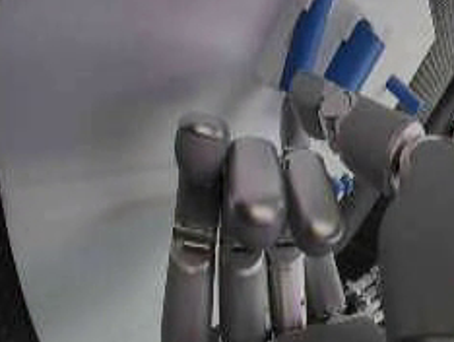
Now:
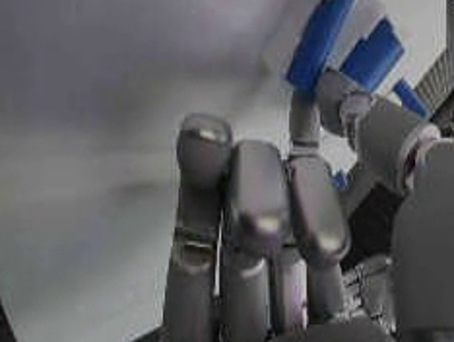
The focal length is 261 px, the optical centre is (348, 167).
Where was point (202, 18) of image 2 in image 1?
[198, 44]
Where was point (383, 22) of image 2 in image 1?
[361, 23]
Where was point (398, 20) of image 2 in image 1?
[375, 19]
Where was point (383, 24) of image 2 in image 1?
[361, 25]
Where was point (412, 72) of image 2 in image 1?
[403, 68]
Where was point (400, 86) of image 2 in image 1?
[393, 83]
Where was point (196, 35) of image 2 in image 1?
[194, 60]
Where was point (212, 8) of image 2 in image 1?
[205, 34]
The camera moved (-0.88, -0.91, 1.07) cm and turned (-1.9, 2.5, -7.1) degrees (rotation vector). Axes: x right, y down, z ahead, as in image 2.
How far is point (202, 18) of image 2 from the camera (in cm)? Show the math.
In image 1: (198, 44)
Lens distortion: too large to triangulate
Depth: about 7.5 cm
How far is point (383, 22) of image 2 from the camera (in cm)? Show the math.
In image 1: (361, 23)
Lens distortion: too large to triangulate
Depth: about 13.3 cm
